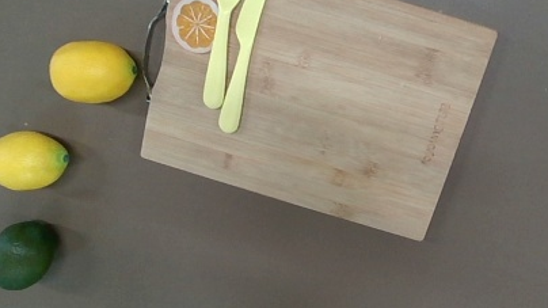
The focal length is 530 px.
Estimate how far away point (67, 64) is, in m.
0.514
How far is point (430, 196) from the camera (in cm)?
56.9
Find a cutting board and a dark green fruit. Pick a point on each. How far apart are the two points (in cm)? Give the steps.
Cutting board: at (365, 80), depth ≈ 54.2 cm
Dark green fruit: at (23, 247), depth ≈ 58.2 cm
Gap across the image ≈ 41.9 cm
Depth gap = 58.2 − 54.2 = 4.0 cm
Straight-line distance = √(gap across the image² + depth gap²) = √(41.9² + 4.0²) = 42.1 cm
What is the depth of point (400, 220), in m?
0.579
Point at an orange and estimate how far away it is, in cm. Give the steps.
Position in the image: (196, 12)
Opposite edges: (171, 20), (215, 26)
Apparent size = √((215 − 171)² + (26 − 20)²) = 44 px
Real size ≈ 4.7 cm
Depth = focal length × real size / apparent size = 530 × 4.7 / 44 = 56.6 cm
